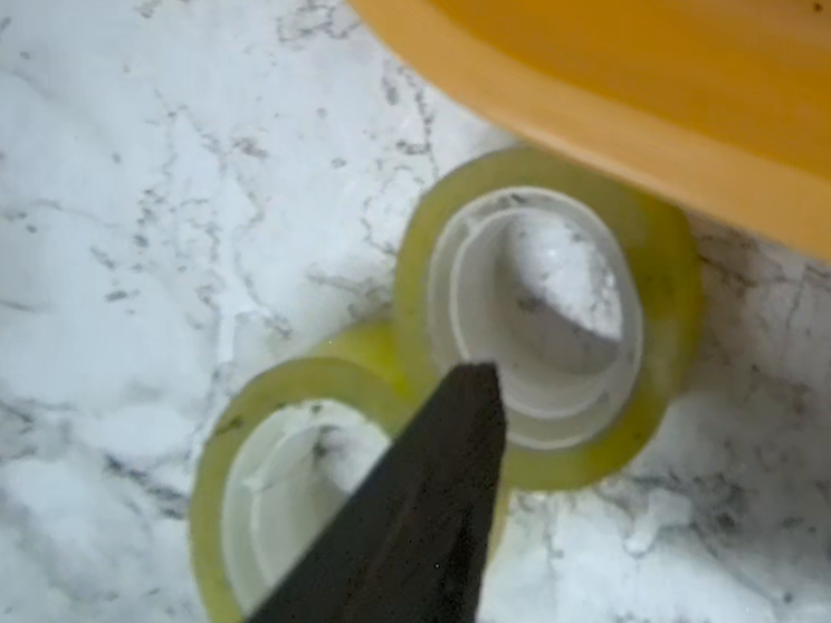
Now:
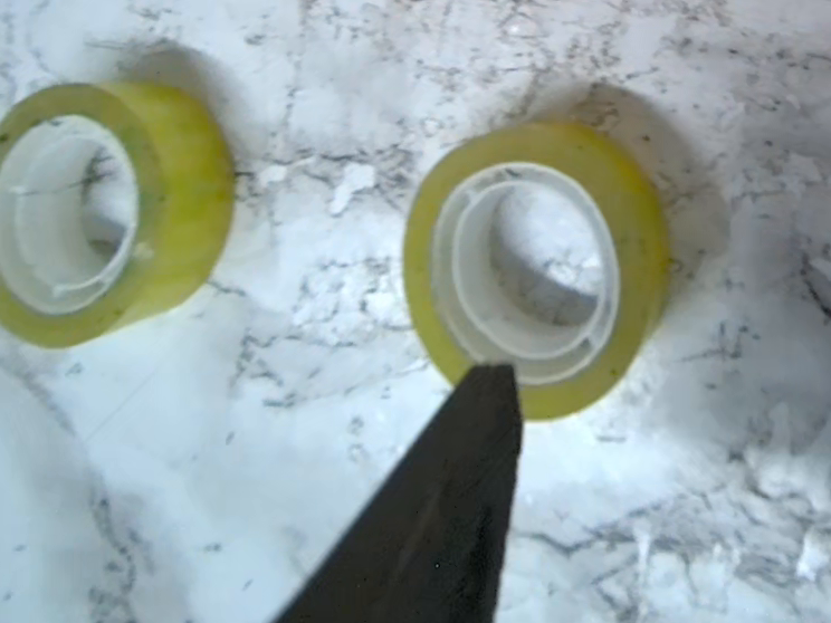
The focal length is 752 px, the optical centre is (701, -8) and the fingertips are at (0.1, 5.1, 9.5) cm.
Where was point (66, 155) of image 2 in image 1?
[302, 437]
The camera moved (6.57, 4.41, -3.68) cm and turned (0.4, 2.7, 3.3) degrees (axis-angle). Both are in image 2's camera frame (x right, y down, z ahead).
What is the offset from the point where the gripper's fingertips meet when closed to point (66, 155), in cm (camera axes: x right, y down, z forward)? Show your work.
Match in image 1: (302, 437)
Lens distortion: small
With the camera's turn undone = (302, 437) rotated by (-0.4, -2.7, -3.3) degrees = (281, 480)
Parallax in y = 480 - 155 = 325 px
Pixels from centre = 480 - (-8) = 488 px
Depth = (focal length * move down - pixels from centre * move ahead) / parallax = (752 * 4.41 - 488 * (-3.68)) / 325 = (3316.32 - (-1795.84)) / 325 = 5112.16 / 325 = 15.7 cm
Right of the camera ~ -13.3 cm
Down from the camera ~ 3.2 cm
From the fingertips = (right, down, depth) - fingertips = (-13.3, 3.2, 15.7) - (0.1, 5.1, 9.5) = (-13.4, -1.9, 6.2) cm
Between the fingers? no
